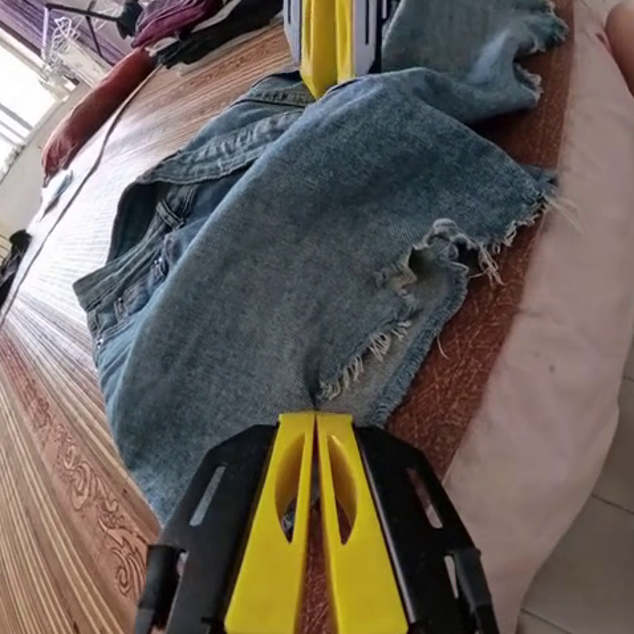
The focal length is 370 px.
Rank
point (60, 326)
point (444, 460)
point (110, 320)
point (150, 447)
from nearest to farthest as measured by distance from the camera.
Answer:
point (444, 460), point (150, 447), point (110, 320), point (60, 326)

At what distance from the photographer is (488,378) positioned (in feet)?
0.612

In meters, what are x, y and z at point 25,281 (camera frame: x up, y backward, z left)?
(0.163, -0.963, 0.883)

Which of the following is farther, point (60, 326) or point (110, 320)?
point (60, 326)

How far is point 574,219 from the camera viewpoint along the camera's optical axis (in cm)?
21.2

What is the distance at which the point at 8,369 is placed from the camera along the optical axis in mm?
707

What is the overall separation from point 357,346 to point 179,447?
0.444 feet

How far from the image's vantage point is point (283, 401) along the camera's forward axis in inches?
8.51

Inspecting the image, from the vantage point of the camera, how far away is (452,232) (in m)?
0.216

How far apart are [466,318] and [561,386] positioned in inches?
2.61

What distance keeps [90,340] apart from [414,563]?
0.520 m

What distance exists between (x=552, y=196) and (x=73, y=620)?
22.13 inches

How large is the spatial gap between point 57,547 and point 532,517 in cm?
47.7

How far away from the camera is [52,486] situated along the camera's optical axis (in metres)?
0.374

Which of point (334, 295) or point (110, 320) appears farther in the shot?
point (110, 320)

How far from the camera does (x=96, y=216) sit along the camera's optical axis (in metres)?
0.740

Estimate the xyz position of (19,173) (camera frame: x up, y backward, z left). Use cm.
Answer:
(205.8, -375.1, 362.1)

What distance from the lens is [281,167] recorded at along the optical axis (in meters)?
0.229

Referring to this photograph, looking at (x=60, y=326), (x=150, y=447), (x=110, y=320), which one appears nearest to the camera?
(x=150, y=447)

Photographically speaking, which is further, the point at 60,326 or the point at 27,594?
the point at 60,326

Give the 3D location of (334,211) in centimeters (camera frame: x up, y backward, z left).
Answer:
(6.6, -23.2, -1.1)

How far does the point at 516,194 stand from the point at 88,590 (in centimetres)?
48.9

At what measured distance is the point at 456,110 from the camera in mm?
237
